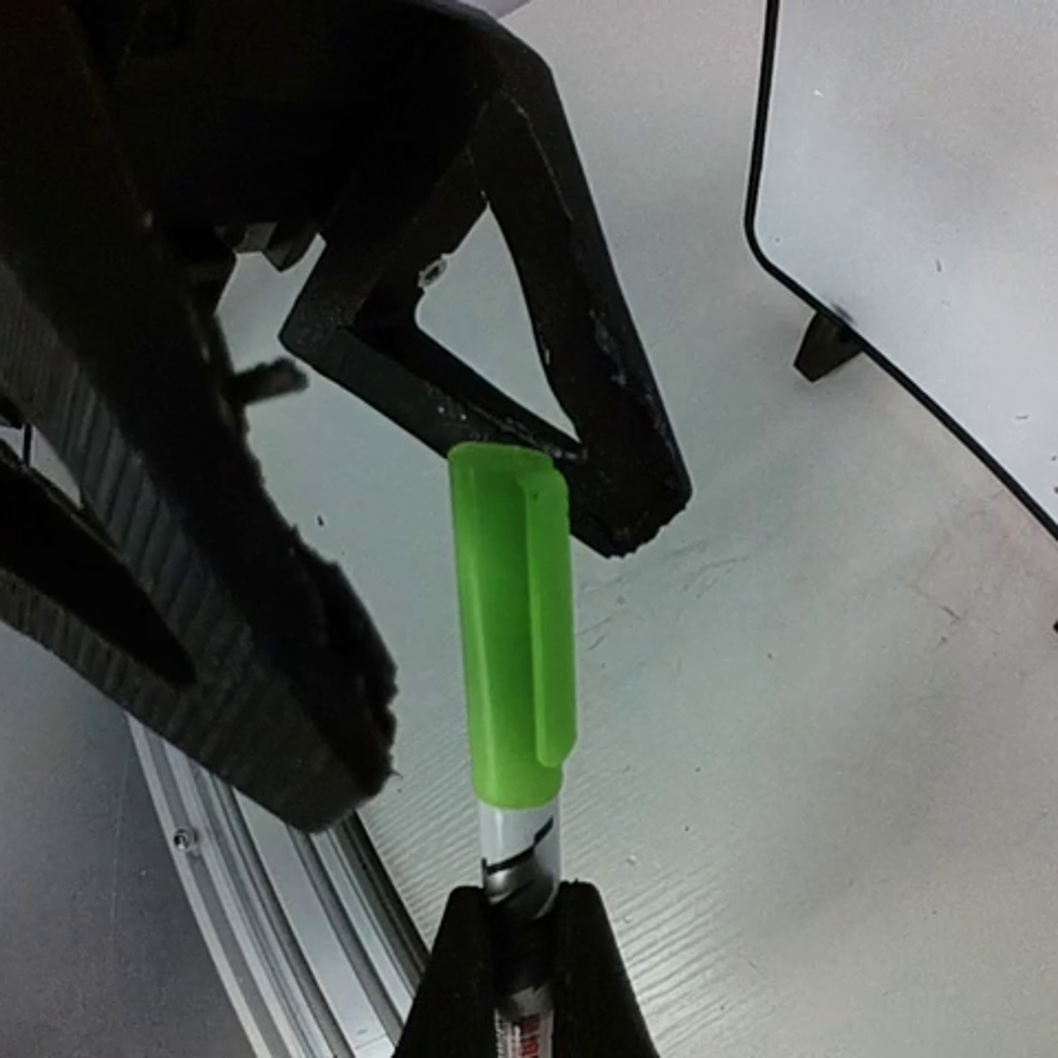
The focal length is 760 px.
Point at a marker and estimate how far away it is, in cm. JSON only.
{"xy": [508, 490], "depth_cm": 8.1}
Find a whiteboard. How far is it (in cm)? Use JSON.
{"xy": [1008, 186], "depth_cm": 18.9}
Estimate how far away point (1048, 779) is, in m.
0.23
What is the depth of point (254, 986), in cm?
28.1
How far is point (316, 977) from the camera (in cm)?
27.8
